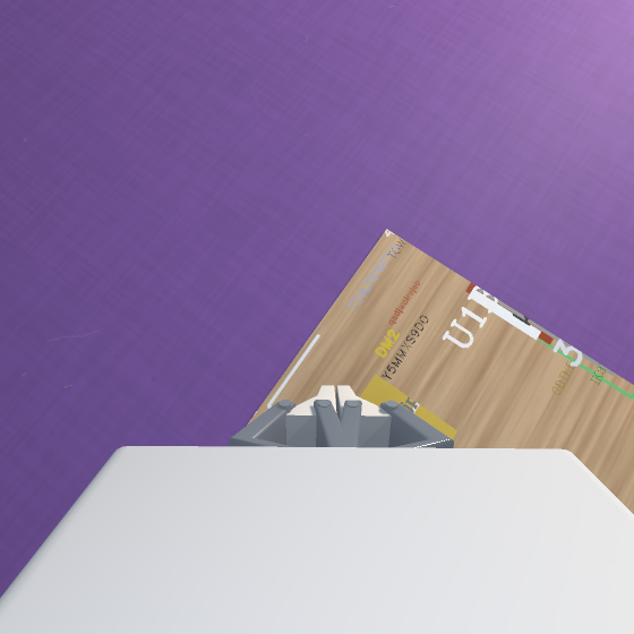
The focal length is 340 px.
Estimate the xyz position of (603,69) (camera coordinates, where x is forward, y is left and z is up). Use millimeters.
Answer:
(212, -177, 153)

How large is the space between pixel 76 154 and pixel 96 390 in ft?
0.449

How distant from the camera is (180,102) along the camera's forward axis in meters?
0.207

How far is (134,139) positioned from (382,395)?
0.202 m

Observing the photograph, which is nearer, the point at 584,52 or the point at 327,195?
the point at 327,195

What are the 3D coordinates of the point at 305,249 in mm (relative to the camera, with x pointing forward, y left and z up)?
(187, 6, 37)

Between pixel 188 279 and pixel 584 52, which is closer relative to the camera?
pixel 188 279

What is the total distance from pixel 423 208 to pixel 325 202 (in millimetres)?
55

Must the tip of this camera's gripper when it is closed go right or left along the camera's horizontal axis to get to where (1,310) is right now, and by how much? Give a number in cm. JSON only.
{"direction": "left", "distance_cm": 17.3}

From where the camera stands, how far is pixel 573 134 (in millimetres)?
203

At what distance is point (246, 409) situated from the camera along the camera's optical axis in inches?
6.68

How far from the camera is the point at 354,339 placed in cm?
17.5

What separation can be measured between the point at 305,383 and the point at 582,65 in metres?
0.258

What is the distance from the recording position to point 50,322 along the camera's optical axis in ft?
0.586

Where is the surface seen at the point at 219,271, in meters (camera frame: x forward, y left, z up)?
(0.185, 0.053, 0.025)

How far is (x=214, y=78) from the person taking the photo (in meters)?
0.210

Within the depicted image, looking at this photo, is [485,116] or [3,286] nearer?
[3,286]

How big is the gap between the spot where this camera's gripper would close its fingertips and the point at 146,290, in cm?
11.6

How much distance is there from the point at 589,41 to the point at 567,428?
23.9 cm

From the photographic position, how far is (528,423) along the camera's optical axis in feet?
0.548

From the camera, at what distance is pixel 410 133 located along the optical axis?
7.98 inches

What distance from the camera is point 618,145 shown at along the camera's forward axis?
0.201m

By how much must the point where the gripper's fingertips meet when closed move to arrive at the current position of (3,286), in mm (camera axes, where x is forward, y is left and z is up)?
(28, 174, 57)

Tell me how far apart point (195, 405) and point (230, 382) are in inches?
0.80
